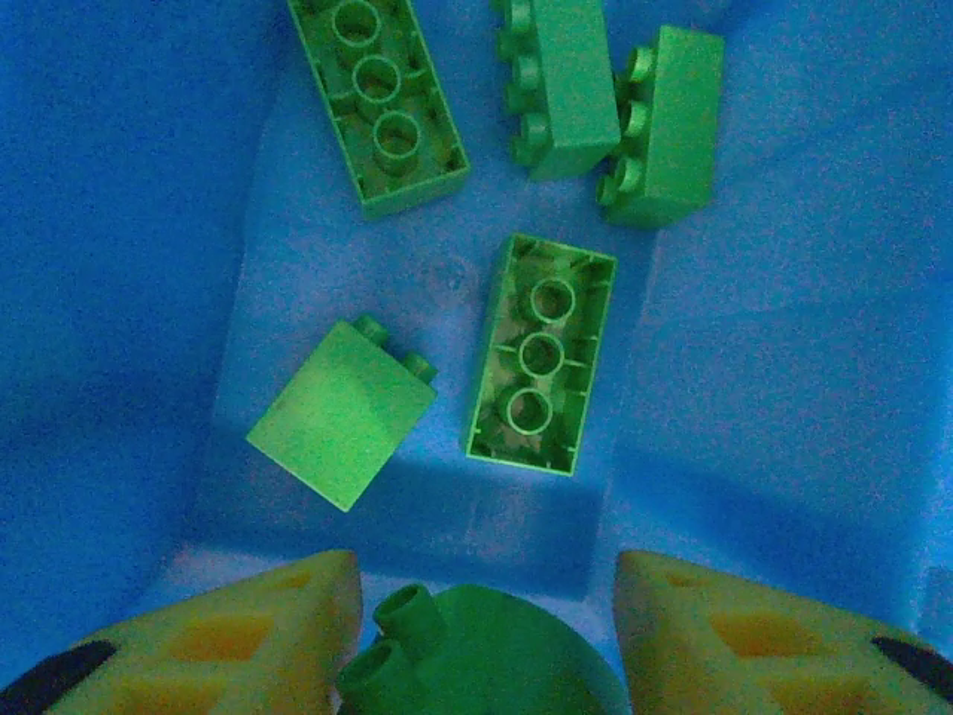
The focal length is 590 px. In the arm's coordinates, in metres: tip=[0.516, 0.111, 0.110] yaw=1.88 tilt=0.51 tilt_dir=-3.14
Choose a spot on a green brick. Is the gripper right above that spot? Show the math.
Green brick: pixel (551, 286)
Going straight down, the gripper lands at: (487, 580)
Gap right in the picture: about 0.032 m
Gap up in the picture: about 0.059 m
Picture right, in the arm's axes = (cos(yaw), sin(yaw)) = (cos(1.88), sin(1.88)) = (-0.304, 0.953)
Picture up, in the arm's axes = (-sin(yaw), cos(yaw)) = (-0.953, -0.304)
Move = gap right * picture right + gap up * picture up = 0.032 * (-0.304, 0.953) + 0.059 * (-0.953, -0.304) = (-0.066, 0.013) m
Target = tip + move = (0.516, 0.111) + (-0.066, 0.013) = (0.450, 0.124) m
Distance to move = sqrt((-0.066)^2 + 0.013^2) = 0.067 m
Lined up (within 0.02 m)? 0.067 >= 0.02, so no
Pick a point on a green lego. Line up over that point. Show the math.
Green lego: pixel (352, 402)
Going straight down, the gripper lands at: (487, 580)
Gap right in the picture: about -0.024 m
Gap up in the picture: about 0.027 m
Picture right, in the arm's axes = (cos(yaw), sin(yaw)) = (cos(1.88), sin(1.88)) = (-0.304, 0.953)
Picture up, in the arm's axes = (-sin(yaw), cos(yaw)) = (-0.953, -0.304)
Move = gap right * picture right + gap up * picture up = -0.024 * (-0.304, 0.953) + 0.027 * (-0.953, -0.304) = (-0.018, -0.031) m
Target = tip + move = (0.516, 0.111) + (-0.018, -0.031) = (0.498, 0.080) m
Distance to move = sqrt((-0.018)^2 + (-0.031)^2) = 0.036 m
Already lined up (within 0.02 m)? 0.036 >= 0.02, so no
